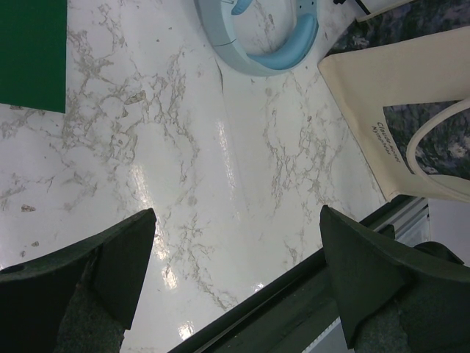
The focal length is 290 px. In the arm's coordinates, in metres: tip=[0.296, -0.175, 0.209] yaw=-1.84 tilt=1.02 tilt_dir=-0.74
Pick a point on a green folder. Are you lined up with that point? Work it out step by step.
Green folder: pixel (33, 25)
Going straight down, the gripper lands at: (130, 193)
Gap right in the picture ≈ -0.084 m
Gap up in the picture ≈ 0.150 m
Picture right, in the arm's axes = (cos(yaw), sin(yaw)) = (cos(-1.84), sin(-1.84)) = (-0.266, -0.964)
Picture up, in the arm's axes = (-sin(yaw), cos(yaw)) = (0.964, -0.266)
Move = gap right × picture right + gap up × picture up = -0.084 × (-0.266, -0.964) + 0.150 × (0.964, -0.266) = (0.167, 0.041) m
Goal = tip + move = (0.296, -0.175) + (0.167, 0.041) = (0.463, -0.134) m
Length of the move = √(0.167² + 0.041²) = 0.172 m
Lined up (within 0.02 m)? 0.172 ≥ 0.02, so no
